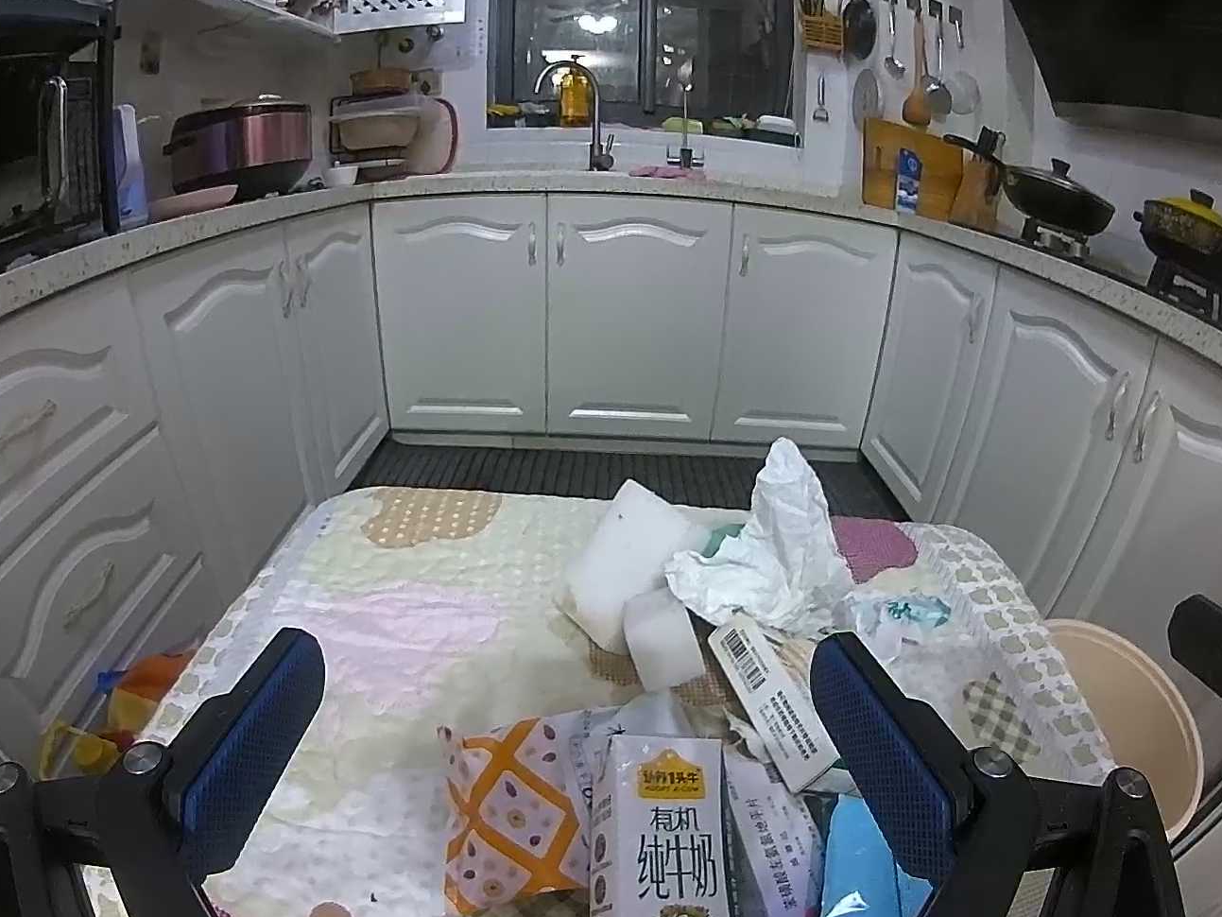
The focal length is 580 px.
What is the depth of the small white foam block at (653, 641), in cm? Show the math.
Actual size ≈ 2.9 cm
Opposite edges: (629, 649), (691, 629)
Size in pixels = √((691 - 629)² + (649 - 629)²) = 65 px
Distance from the camera = focal length · actual size / size in pixels = 580 · 2.9 / 65 = 25.9 cm
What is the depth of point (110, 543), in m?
0.548
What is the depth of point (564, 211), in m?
1.297
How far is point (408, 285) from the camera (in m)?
1.405
